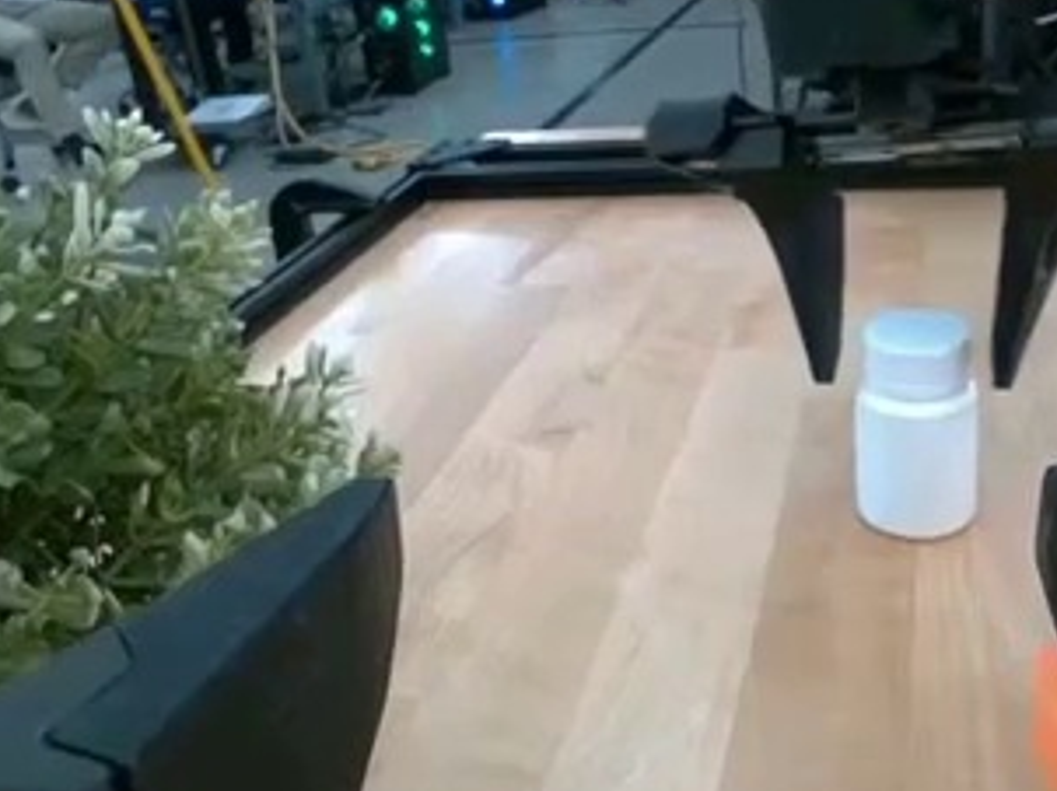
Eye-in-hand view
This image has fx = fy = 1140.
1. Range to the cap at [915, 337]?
367 millimetres.
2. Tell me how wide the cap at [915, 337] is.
33 millimetres.
